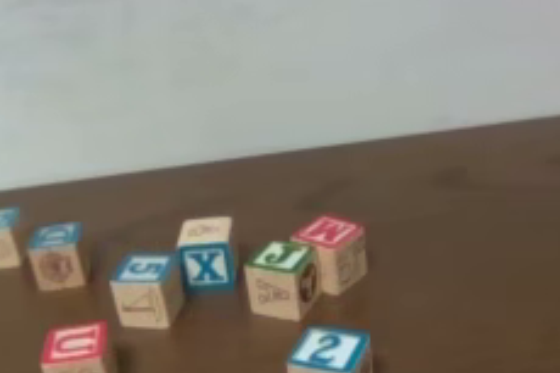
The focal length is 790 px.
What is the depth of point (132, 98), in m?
0.602
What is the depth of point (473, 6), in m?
0.549
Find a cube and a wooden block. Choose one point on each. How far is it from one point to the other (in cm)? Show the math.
Cube: at (79, 352), depth ~ 38.0 cm
Wooden block: at (332, 354), depth ~ 34.2 cm
Offset across the image ~ 11.5 cm
Depth offset = 38.0 - 34.2 = 3.8 cm
Straight-line distance = sqrt(offset across the image**2 + depth offset**2) = sqrt(11.5**2 + 3.8**2) = 12.1 cm
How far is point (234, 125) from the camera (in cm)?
60.8
